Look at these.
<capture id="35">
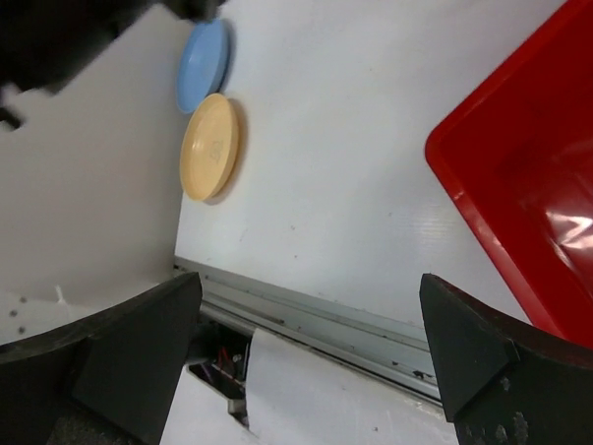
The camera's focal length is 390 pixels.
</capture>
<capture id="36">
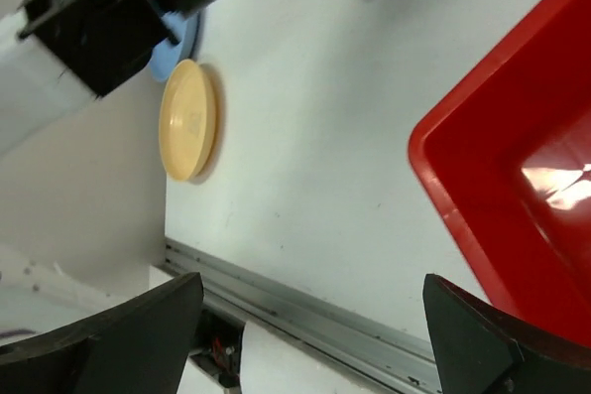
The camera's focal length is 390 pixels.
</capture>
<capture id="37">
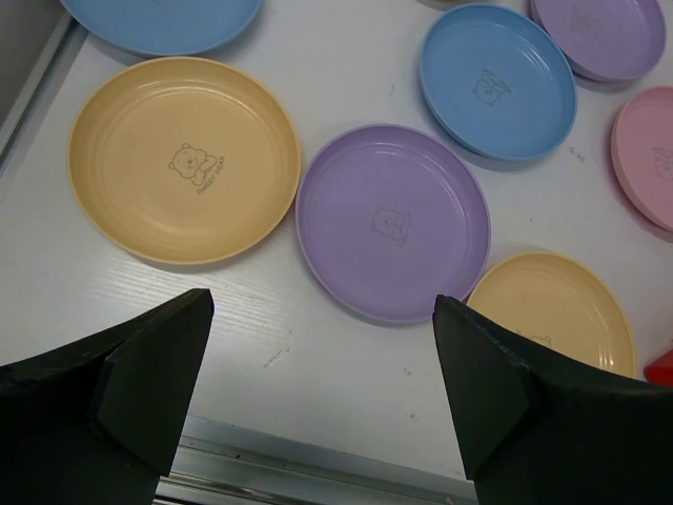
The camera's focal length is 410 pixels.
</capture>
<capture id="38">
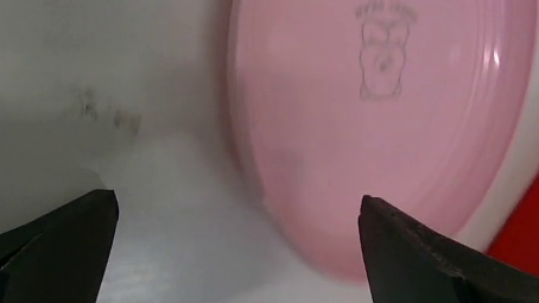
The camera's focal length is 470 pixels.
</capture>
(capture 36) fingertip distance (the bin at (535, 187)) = 19.0 cm.
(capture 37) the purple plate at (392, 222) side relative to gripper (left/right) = Right.
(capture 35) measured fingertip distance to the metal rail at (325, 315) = 33.7 cm.
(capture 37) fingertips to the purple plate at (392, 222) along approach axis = 21.3 cm.
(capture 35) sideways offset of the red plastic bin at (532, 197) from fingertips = 17.2 cm right.
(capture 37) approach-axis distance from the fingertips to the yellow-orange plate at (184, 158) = 23.5 cm.
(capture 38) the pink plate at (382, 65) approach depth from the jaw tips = 9.2 cm.
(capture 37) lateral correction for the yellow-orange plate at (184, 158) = Left.
